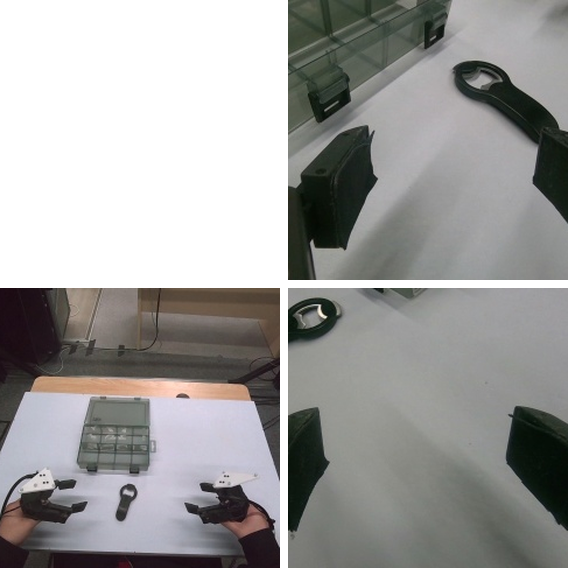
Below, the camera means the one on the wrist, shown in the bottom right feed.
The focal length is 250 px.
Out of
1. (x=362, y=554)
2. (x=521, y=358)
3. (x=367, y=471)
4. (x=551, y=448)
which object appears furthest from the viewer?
(x=521, y=358)

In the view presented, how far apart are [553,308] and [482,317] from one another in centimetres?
4.7

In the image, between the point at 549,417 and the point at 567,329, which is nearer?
the point at 549,417

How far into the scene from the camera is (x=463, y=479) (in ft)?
0.436

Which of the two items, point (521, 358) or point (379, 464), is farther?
point (521, 358)

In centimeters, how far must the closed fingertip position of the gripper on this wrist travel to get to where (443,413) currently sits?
4.5

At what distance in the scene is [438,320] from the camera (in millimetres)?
190

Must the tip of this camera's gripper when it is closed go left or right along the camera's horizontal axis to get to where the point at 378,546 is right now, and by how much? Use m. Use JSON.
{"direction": "left", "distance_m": 0.019}

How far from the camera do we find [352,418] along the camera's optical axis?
0.157 m

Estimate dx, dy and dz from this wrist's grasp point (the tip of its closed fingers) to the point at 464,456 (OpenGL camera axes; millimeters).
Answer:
(24, -9, -26)

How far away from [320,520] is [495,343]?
0.153m

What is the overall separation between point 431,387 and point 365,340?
0.070 metres

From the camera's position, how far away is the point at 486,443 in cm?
14.1

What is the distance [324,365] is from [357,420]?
5.9 centimetres

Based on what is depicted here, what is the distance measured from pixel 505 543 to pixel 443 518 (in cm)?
2.9

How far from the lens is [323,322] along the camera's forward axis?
0.195 m

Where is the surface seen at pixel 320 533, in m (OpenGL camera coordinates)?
(-0.056, -0.055, -0.125)

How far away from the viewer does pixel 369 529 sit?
4.89 inches

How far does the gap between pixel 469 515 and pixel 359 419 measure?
0.277 ft

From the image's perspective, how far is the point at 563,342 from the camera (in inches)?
6.66

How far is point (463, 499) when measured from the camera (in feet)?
0.420

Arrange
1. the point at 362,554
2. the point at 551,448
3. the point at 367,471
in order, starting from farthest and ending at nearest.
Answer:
the point at 367,471
the point at 362,554
the point at 551,448

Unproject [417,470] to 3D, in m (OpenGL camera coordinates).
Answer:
(-0.006, -0.023, -0.137)

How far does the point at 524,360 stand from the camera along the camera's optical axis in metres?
0.165

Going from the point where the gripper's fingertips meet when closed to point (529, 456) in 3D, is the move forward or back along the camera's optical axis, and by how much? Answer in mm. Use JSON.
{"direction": "back", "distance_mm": 22}

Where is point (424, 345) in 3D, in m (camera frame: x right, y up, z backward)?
(-0.003, 0.058, -0.180)

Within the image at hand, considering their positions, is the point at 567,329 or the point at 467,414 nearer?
the point at 467,414
